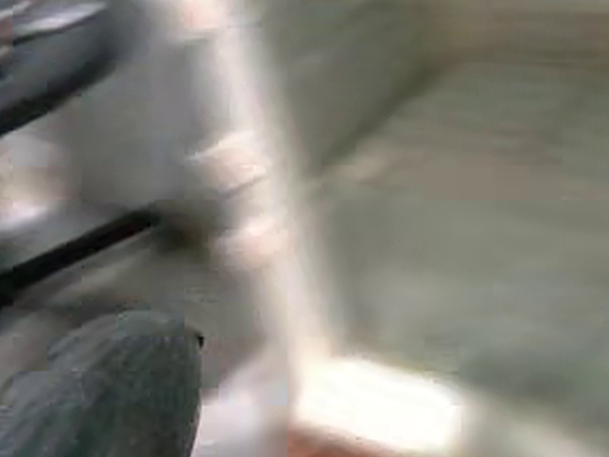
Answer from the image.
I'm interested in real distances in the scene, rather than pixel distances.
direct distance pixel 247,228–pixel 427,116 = 20.0 cm.
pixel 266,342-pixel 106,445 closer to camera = Pixel 106,445.
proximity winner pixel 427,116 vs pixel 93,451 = Pixel 93,451.
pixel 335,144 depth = 80.9 cm.
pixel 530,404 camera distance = 80.2 cm.
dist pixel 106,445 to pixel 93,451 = 0.2 cm.
